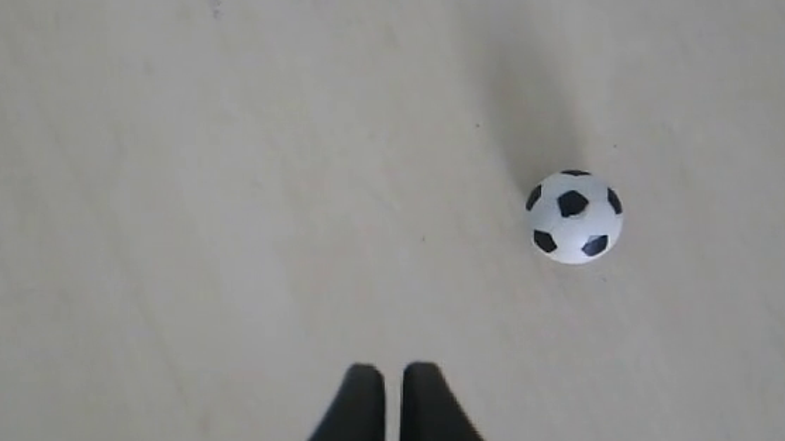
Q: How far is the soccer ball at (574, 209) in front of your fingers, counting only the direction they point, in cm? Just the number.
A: 12.9
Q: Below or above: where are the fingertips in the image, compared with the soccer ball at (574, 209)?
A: Below.
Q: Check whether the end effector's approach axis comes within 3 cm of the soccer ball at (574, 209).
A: Nope.
